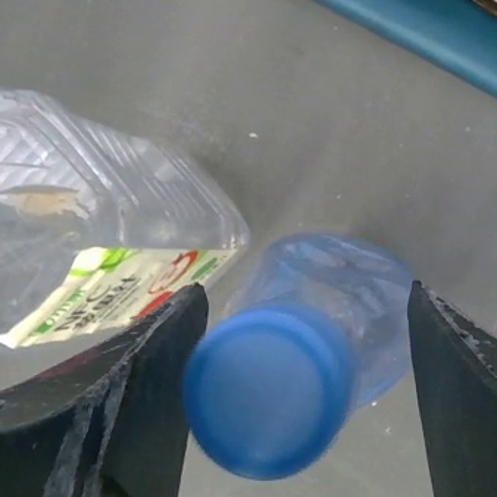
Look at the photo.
Query: If someone pokes the left side of the blue cap at pixel (x=268, y=384) from the camera's perspective, does it slide farther or closer with respect to the bottle at pixel (x=16, y=222)?
Result: Farther
Query: With pixel columns counted from the left edge, is the centre column minus the bottle at pixel (x=16, y=222)'s column negative or positive?
Result: Positive
